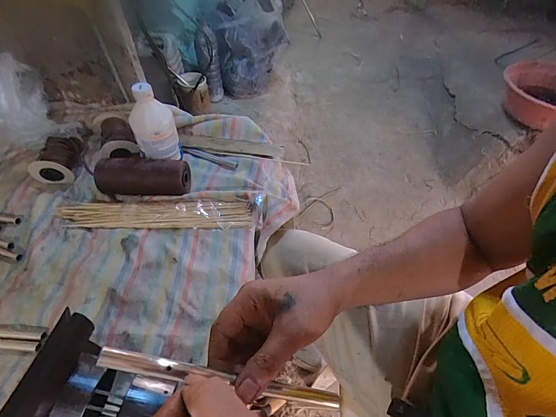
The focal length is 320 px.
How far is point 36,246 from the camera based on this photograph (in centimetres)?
50.4

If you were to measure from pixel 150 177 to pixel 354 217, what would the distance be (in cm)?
72.9

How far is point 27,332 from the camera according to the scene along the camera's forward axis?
16.58 inches

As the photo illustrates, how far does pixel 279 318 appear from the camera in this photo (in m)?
0.267

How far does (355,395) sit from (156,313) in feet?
1.038

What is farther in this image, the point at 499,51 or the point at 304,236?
the point at 499,51

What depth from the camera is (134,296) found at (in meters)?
0.459

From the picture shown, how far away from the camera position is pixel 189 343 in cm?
41.6

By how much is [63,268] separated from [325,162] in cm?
89.6

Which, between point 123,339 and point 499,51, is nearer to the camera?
point 123,339

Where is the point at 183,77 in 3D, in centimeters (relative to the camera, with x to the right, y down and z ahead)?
(-29.9, -41.4, 100.6)

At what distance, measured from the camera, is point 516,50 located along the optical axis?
4.578ft

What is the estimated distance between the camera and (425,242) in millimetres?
343

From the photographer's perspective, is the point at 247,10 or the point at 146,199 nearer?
the point at 146,199

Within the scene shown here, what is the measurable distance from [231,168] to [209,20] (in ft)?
2.069

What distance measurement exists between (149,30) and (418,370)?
1.073 m

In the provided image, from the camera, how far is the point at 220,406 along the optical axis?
6.86 inches

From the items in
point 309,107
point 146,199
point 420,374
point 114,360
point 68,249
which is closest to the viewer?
point 114,360

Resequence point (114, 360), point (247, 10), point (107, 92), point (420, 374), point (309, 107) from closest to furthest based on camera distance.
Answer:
1. point (114, 360)
2. point (420, 374)
3. point (107, 92)
4. point (247, 10)
5. point (309, 107)

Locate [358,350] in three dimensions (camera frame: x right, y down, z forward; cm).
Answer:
(11.8, 20.8, 46.7)

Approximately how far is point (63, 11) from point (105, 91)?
139 millimetres

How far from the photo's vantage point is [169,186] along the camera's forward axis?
565 mm

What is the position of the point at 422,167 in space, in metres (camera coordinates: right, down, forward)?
(0.526, -0.151, 1.166)
